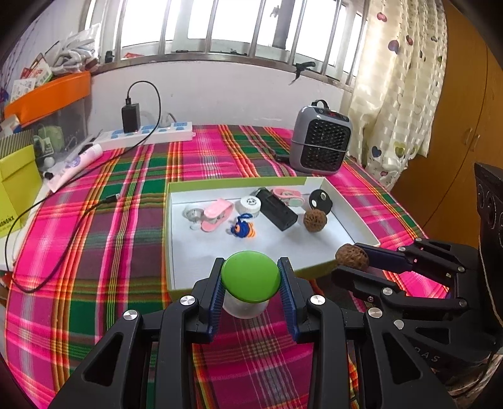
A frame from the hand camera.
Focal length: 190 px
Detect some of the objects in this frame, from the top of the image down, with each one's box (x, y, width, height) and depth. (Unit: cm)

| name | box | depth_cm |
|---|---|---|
| gray portable heater | [289, 100, 63, 75] | 30.9 |
| black rectangular device | [122, 103, 19, 31] | 32.8 |
| white power strip | [93, 122, 101, 29] | 38.4 |
| white round cap | [86, 144, 17, 14] | 29.4 |
| shallow white box | [164, 177, 216, 123] | 19.5 |
| pink clip | [272, 187, 33, 20] | 27.1 |
| black rectangular device | [255, 188, 43, 43] | 24.4 |
| black round disc | [309, 189, 24, 25] | 27.4 |
| white round cap | [236, 195, 25, 22] | 24.1 |
| pink clip | [201, 199, 33, 33] | 21.8 |
| blue orange toy | [230, 213, 25, 25] | 21.2 |

